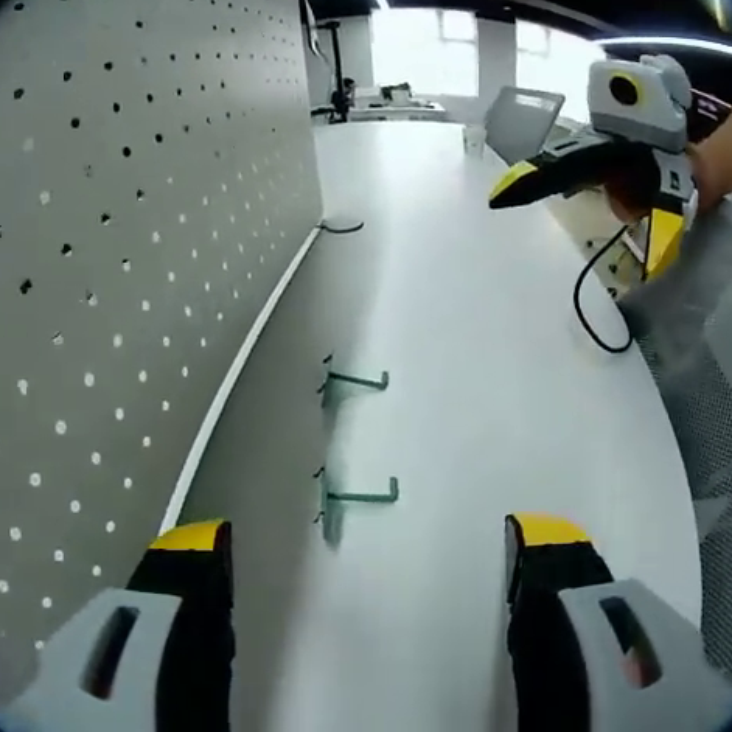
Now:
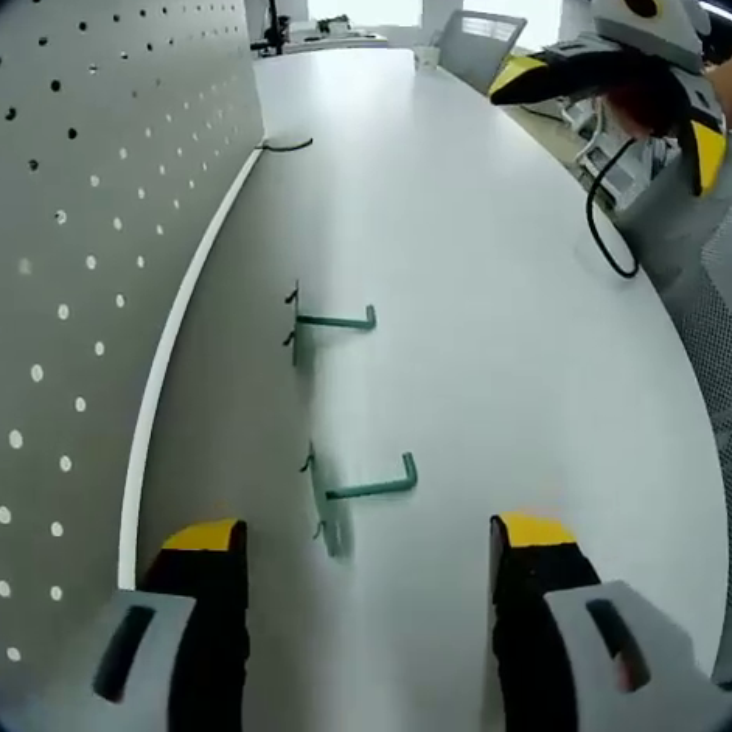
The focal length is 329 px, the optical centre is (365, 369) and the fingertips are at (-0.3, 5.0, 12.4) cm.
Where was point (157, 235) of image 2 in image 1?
[205, 291]
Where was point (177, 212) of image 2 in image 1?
[226, 274]
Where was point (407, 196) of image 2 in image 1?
[435, 282]
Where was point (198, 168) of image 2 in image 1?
[249, 235]
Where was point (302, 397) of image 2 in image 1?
[325, 429]
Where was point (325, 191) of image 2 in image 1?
[369, 273]
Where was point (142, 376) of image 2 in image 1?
[196, 419]
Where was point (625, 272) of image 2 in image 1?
[612, 348]
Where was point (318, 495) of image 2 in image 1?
[323, 493]
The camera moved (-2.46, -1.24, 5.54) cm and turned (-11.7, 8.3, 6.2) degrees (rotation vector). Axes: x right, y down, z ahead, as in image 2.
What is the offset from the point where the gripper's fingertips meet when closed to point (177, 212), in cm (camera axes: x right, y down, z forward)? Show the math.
Match in image 1: (226, 274)
Lens distortion: too large to triangulate
Estimated depth ≈ 15.8 cm
Right of the camera ≈ -11.3 cm
Down from the camera ≈ -9.4 cm
From the fingertips = (right, down, depth) − fingertips = (-11.3, -9.4, 15.8) − (-0.3, 5.0, 12.4) = (-11.0, -14.4, 3.4) cm
Between the fingers? no
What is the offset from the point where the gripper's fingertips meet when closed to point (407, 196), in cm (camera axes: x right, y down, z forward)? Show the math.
Match in image 1: (435, 282)
Lens distortion: too large to triangulate
Estimated depth ≈ 23.1 cm
Right of the camera ≈ 3.3 cm
Down from the camera ≈ -13.5 cm
From the fingertips = (right, down, depth) − fingertips = (3.3, -13.5, 23.1) − (-0.3, 5.0, 12.4) = (3.6, -18.5, 10.7) cm
Between the fingers? no
